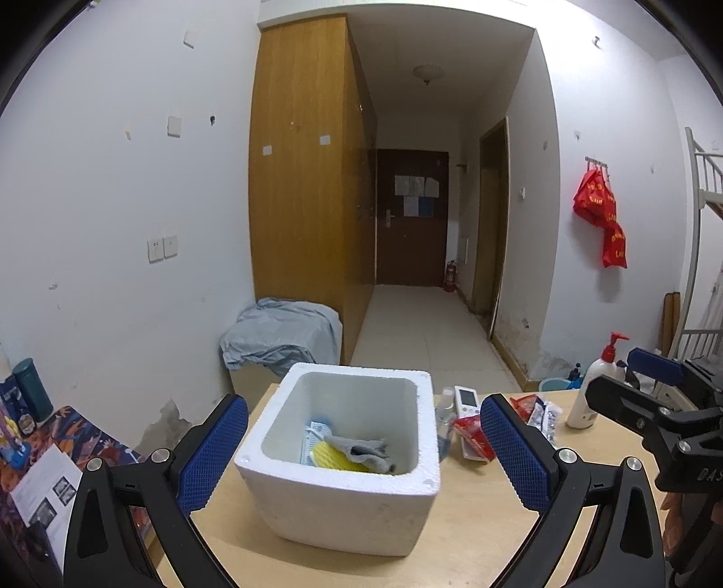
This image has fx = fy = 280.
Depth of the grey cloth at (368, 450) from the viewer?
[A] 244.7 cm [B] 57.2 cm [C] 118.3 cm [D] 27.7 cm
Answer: [D] 27.7 cm
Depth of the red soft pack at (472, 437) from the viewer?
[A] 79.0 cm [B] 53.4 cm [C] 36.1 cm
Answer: [C] 36.1 cm
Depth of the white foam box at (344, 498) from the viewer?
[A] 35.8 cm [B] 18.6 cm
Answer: [B] 18.6 cm
